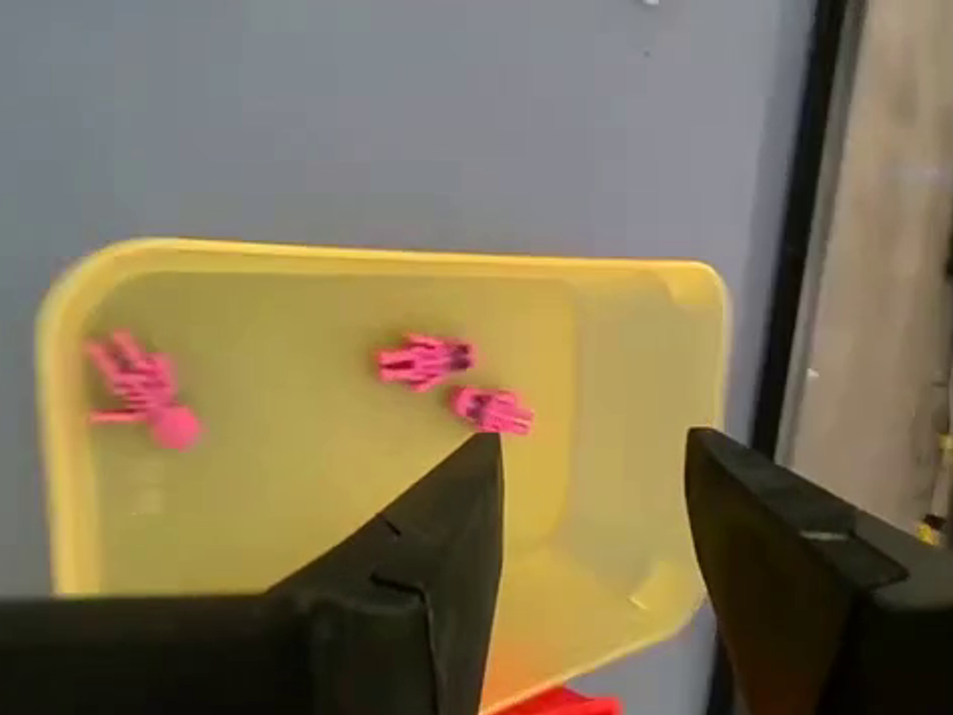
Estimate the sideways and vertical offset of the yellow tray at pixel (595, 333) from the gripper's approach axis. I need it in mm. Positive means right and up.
[16, -25]
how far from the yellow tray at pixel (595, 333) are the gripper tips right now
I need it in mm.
153
